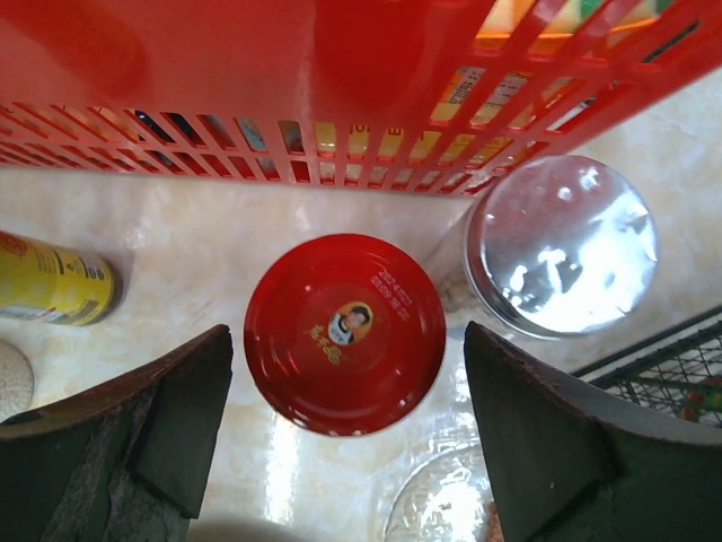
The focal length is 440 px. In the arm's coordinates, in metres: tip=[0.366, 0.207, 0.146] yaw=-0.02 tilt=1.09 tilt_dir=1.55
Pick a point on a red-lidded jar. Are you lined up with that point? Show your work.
Red-lidded jar: pixel (344, 333)
Going straight down, the gripper lands at: (349, 334)
Gap right in the picture ≈ -0.001 m
Gap up in the picture ≈ 0.000 m
Picture right, in the arm's axes = (cos(yaw), sin(yaw)) = (cos(-0.02), sin(-0.02)) = (1.000, -0.020)
Picture up, in the arm's axes = (-sin(yaw), cos(yaw)) = (0.020, 1.000)
Move = gap right * picture right + gap up * picture up = -0.001 * (1.000, -0.020) + 0.000 * (0.020, 1.000) = (-0.001, 0.000) m
Target = tip + move = (0.366, 0.207) + (-0.001, 0.000) = (0.365, 0.207) m
Distance to move = sqrt((-0.001)^2 + 0.000^2) = 0.001 m
Lined up (within 0.02 m)? 0.001 < 0.02, so yes
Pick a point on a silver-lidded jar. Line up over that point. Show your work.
Silver-lidded jar: pixel (549, 256)
Going straight down, the gripper lands at: (349, 334)
Gap right in the picture ≈ 0.060 m
Gap up in the picture ≈ 0.021 m
Picture right, in the arm's axes = (cos(yaw), sin(yaw)) = (cos(-0.02), sin(-0.02)) = (1.000, -0.020)
Picture up, in the arm's axes = (-sin(yaw), cos(yaw)) = (0.020, 1.000)
Move = gap right * picture right + gap up * picture up = 0.060 * (1.000, -0.020) + 0.021 * (0.020, 1.000) = (0.060, 0.020) m
Target = tip + move = (0.366, 0.207) + (0.060, 0.020) = (0.426, 0.227) m
Distance to move = sqrt(0.060^2 + 0.020^2) = 0.063 m
Lined up before the move (within 0.02 m)? 0.063 >= 0.02, so no
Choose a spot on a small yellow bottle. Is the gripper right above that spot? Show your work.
Small yellow bottle: pixel (53, 285)
Going straight down, the gripper lands at: (349, 334)
Gap right in the picture ≈ -0.146 m
Gap up in the picture ≈ 0.027 m
Picture right, in the arm's axes = (cos(yaw), sin(yaw)) = (cos(-0.02), sin(-0.02)) = (1.000, -0.020)
Picture up, in the arm's axes = (-sin(yaw), cos(yaw)) = (0.020, 1.000)
Move = gap right * picture right + gap up * picture up = -0.146 * (1.000, -0.020) + 0.027 * (0.020, 1.000) = (-0.145, 0.030) m
Target = tip + move = (0.366, 0.207) + (-0.145, 0.030) = (0.221, 0.237) m
Distance to move = sqrt((-0.145)^2 + 0.030^2) = 0.148 m
Lined up (within 0.02 m)? 0.148 >= 0.02, so no
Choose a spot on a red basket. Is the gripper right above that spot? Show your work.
Red basket: pixel (289, 90)
Going straight down, the gripper lands at: (349, 334)
Gap right in the picture ≈ -0.022 m
Gap up in the picture ≈ 0.081 m
Picture right, in the arm's axes = (cos(yaw), sin(yaw)) = (cos(-0.02), sin(-0.02)) = (1.000, -0.020)
Picture up, in the arm's axes = (-sin(yaw), cos(yaw)) = (0.020, 1.000)
Move = gap right * picture right + gap up * picture up = -0.022 * (1.000, -0.020) + 0.081 * (0.020, 1.000) = (-0.020, 0.081) m
Target = tip + move = (0.366, 0.207) + (-0.020, 0.081) = (0.346, 0.288) m
Distance to move = sqrt((-0.020)^2 + 0.081^2) = 0.083 m
Lined up (within 0.02 m)? 0.083 >= 0.02, so no
